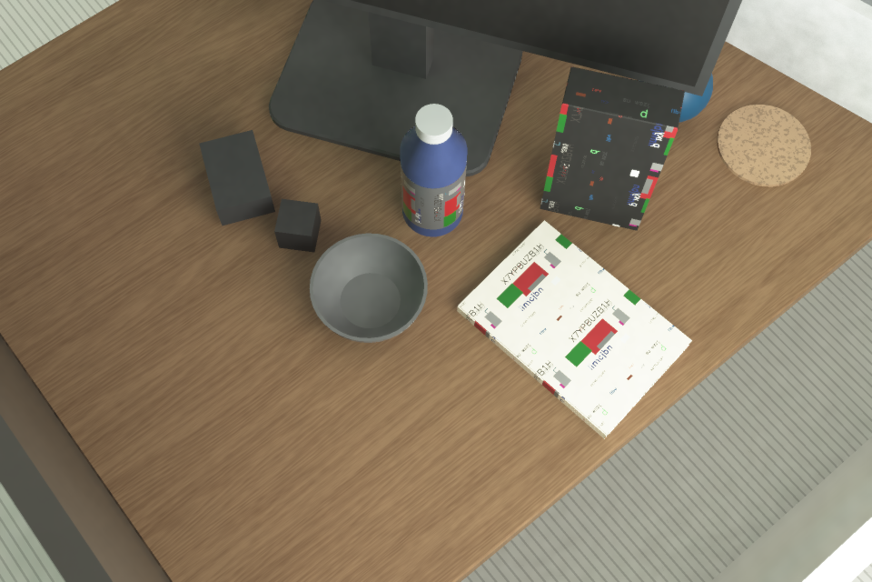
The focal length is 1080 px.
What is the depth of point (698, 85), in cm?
92.4
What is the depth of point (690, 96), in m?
0.993
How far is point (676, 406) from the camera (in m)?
1.619
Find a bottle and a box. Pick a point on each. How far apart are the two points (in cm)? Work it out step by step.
Bottle: pixel (433, 173), depth ≈ 89.4 cm
Box: pixel (609, 147), depth ≈ 88.6 cm
Offset in the image plane ≈ 14.6 cm
Depth offset = 89.4 − 88.6 = 0.8 cm
Distance = √(offset in the image plane² + depth offset²) = √(14.6² + 0.8²) = 14.6 cm
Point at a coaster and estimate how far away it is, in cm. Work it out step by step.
Pixel: (764, 145)
Edges: (722, 124), (806, 166)
Size in pixels = √((806 − 722)² + (166 − 124)²) = 94 px
Actual size ≈ 8.8 cm
Depth = focal length × actual size ÷ size in pixels = 1080 × 8.8 ÷ 94 = 101.1 cm
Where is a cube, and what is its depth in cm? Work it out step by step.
Pixel: (298, 225)
Edges: (294, 249), (300, 201)
Size in pixels = √((300 − 294)² + (249 − 201)²) = 48 px
Actual size ≈ 4.5 cm
Depth = focal length × actual size ÷ size in pixels = 1080 × 4.5 ÷ 48 = 101.2 cm
